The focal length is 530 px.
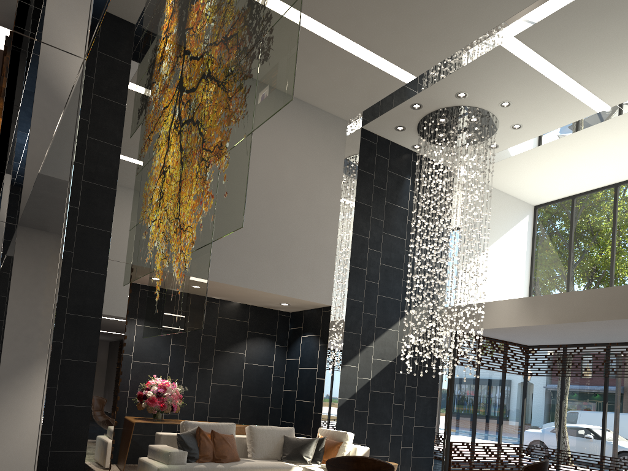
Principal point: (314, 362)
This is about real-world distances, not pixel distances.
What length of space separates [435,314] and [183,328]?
19.9ft

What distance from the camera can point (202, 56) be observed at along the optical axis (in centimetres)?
399

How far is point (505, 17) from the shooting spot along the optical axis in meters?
6.24

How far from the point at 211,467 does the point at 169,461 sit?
470mm

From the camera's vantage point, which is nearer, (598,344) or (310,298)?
(310,298)

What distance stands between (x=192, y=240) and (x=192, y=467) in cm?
289

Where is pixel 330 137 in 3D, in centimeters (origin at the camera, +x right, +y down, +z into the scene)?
(28, -370, 867)

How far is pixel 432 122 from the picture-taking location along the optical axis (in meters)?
8.67

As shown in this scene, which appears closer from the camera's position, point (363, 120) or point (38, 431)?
point (38, 431)

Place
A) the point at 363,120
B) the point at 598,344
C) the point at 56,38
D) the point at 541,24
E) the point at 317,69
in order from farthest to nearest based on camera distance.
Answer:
the point at 598,344 > the point at 363,120 > the point at 317,69 > the point at 541,24 > the point at 56,38

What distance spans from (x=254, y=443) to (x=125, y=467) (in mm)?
2334

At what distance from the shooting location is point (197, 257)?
361 cm

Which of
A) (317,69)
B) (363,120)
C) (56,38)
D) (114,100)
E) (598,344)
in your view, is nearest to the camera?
(56,38)

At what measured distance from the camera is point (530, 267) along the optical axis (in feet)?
38.2

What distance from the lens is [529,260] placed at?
1164 cm

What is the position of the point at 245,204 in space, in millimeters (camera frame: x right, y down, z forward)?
(-398, -911, 3049)

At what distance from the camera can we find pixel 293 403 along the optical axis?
931cm

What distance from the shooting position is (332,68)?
7.49 m

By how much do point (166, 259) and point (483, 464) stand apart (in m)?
8.41

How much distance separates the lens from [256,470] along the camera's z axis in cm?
616

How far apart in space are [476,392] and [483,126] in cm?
489

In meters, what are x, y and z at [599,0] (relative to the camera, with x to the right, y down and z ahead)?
(3.16, -4.01, 5.86)

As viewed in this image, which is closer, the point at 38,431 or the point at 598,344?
the point at 38,431
